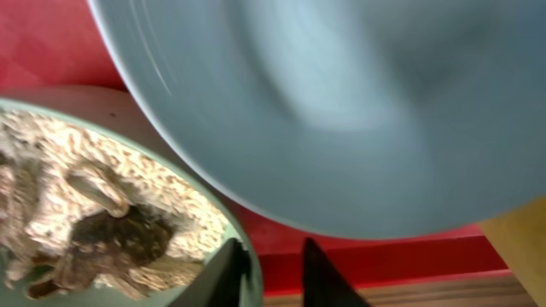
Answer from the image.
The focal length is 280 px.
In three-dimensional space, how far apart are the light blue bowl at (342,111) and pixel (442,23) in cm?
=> roughly 4.2 cm
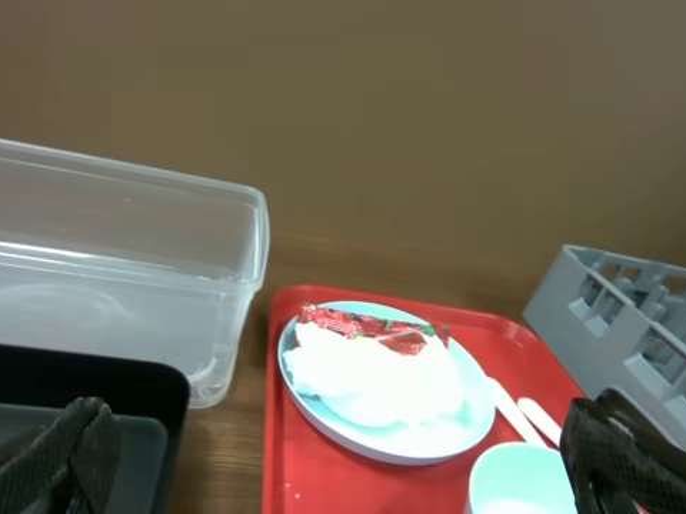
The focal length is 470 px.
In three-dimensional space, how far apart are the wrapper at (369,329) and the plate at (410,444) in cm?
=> roughly 10.6 cm
